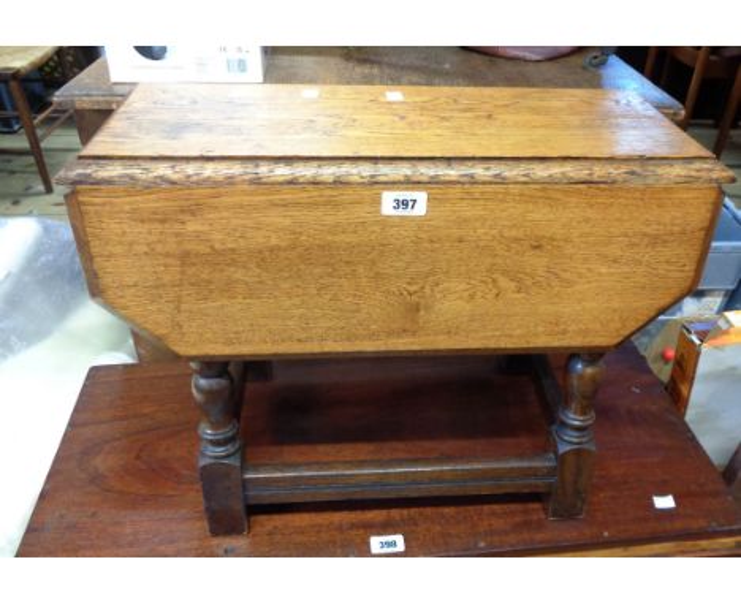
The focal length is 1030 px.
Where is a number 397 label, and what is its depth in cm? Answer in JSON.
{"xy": [404, 203], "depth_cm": 93.6}
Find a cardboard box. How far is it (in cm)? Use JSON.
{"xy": [186, 64], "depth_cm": 122.4}
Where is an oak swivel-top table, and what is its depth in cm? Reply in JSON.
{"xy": [390, 251], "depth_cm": 96.0}
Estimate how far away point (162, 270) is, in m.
0.960
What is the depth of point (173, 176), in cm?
92.2
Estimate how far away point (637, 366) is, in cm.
141.5
